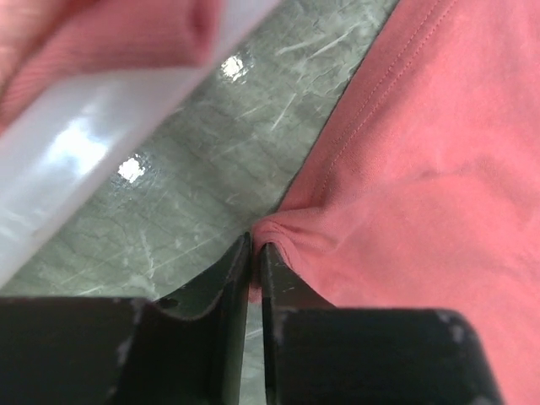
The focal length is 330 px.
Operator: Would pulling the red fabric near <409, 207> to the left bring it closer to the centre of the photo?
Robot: Yes
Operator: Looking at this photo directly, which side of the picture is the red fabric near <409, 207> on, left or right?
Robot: Right
